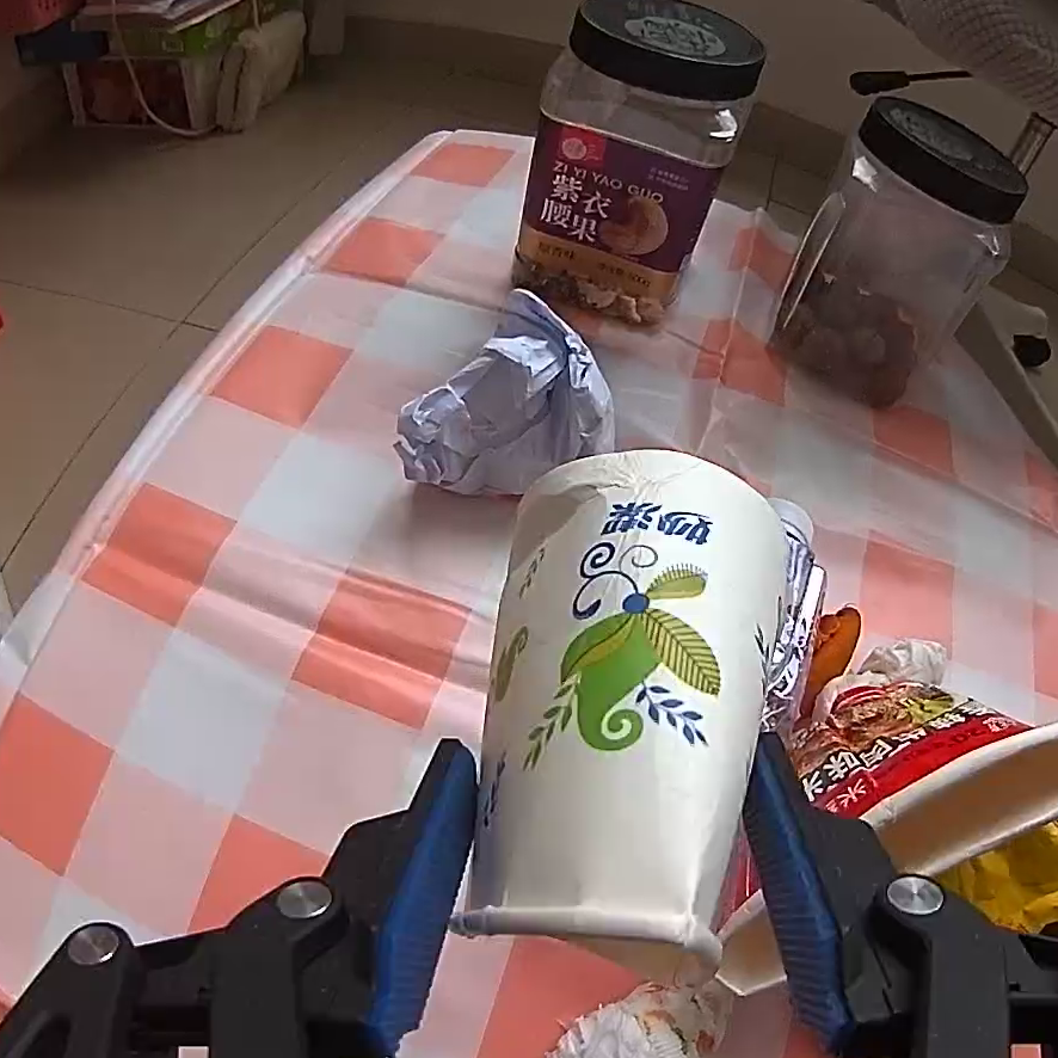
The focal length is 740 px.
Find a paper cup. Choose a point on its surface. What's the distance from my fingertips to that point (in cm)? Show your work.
Where the fingertips would meet: at (607, 770), depth ~ 13.1 cm
Paper cup: at (640, 603), depth ~ 10.8 cm
Ahead = object depth - fingertip depth = 10.8 - 13.1 = -2.3 cm
Right of the fingertips ~ 0.5 cm
Down from the fingertips ~ -3.1 cm
Total distance = sqrt(ahead**2 + right**2 + down**2) = sqrt((-2.3)**2 + 0.5**2 + (-3.1)**2) = 3.9 cm
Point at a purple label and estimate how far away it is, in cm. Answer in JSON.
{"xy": [614, 215], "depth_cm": 33.2}
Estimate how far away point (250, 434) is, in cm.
30.9
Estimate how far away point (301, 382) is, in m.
0.33
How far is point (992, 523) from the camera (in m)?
0.38
